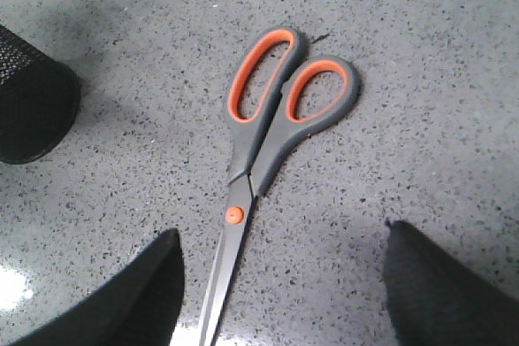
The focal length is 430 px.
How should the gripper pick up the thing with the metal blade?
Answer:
Grip it by the handles and keep the blade pointed away from people.
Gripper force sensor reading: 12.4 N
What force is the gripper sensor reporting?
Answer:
12.4 N
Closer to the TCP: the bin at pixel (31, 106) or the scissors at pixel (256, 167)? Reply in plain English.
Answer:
Measured against the bin at pixel (31, 106) and the scissors at pixel (256, 167), the gripper tips sit closer to the scissors.
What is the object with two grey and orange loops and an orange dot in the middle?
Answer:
A pair of scissors
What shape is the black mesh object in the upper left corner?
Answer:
It looks like a cylinder with a rounded end.
